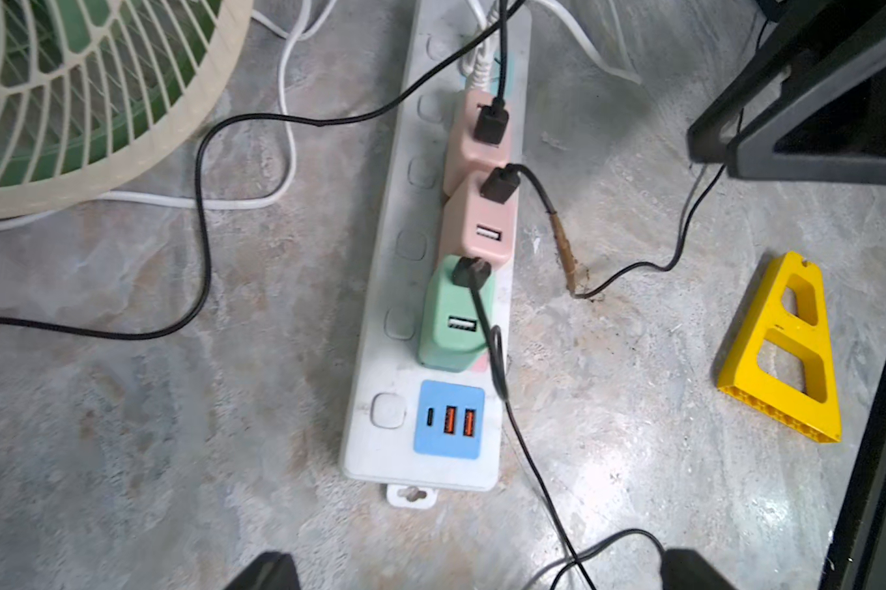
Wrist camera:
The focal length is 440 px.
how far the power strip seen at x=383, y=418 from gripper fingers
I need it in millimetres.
121 mm
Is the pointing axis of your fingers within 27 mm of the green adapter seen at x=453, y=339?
yes
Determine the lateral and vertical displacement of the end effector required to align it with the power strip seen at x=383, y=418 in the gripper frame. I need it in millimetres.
left: 45 mm, down: 44 mm
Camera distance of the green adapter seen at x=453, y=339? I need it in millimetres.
184 mm
